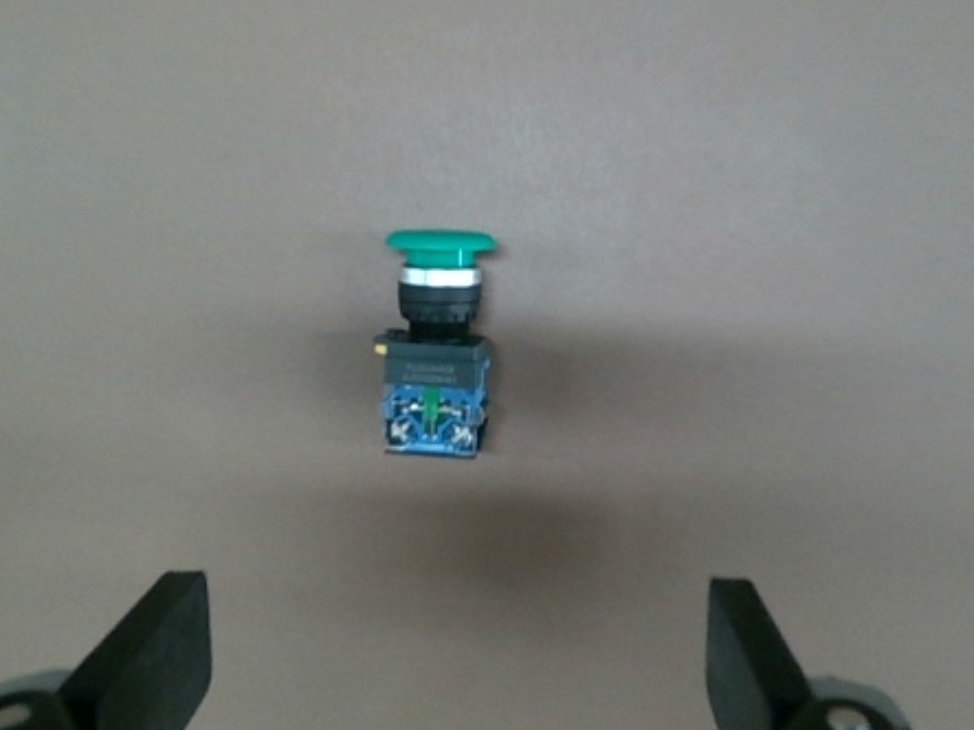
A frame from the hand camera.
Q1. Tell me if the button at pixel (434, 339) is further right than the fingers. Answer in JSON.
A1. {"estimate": false}

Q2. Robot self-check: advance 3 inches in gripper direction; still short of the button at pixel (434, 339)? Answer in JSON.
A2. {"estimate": true}

